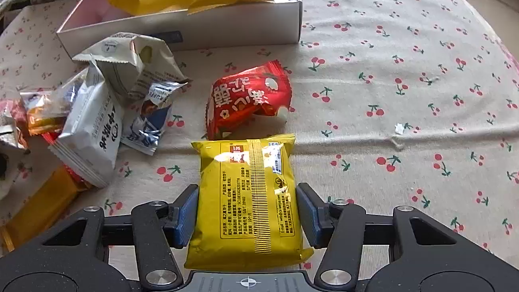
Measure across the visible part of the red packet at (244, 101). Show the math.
Physical size: about 3.2 cm
Opposite edges: (234, 74), (251, 117)
Size in pixels = sqrt((251 - 234)^2 + (117 - 74)^2) = 46 px
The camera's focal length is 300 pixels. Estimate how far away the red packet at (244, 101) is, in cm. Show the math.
Distance from the camera = focal length * physical size / size in pixels = 300 * 3.2 / 46 = 20.9 cm
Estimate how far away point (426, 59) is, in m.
0.25
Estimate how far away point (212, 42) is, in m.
0.27
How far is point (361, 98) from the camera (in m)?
0.23
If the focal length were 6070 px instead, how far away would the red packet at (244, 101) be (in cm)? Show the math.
Distance from the camera = focal length * physical size / size in pixels = 6070 * 3.2 / 46 = 422.3 cm
